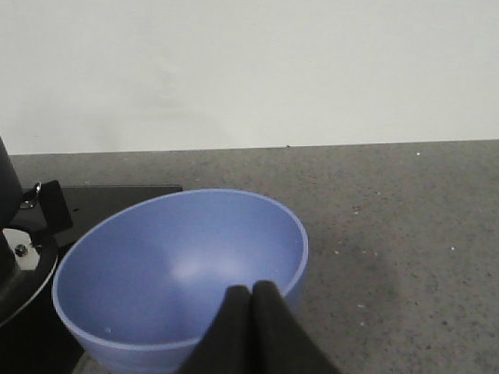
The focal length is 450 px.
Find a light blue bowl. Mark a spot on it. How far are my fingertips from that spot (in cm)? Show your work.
Where the fingertips would meet: at (256, 316), depth ≈ 11.7 cm
Light blue bowl: at (140, 287), depth ≈ 31.9 cm
Forward = object depth - fingertip depth = 31.9 - 11.7 = 20.2 cm
Right of the fingertips ≈ -8.0 cm
Down from the fingertips ≈ 3.4 cm
Straight-line distance = √(forward² + right² + down²) = √(20.2² + (-8.0)² + 3.4²) = 22.0 cm
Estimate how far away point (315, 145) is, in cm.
56.4
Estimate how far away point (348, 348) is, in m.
0.287
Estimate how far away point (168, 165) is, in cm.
54.5
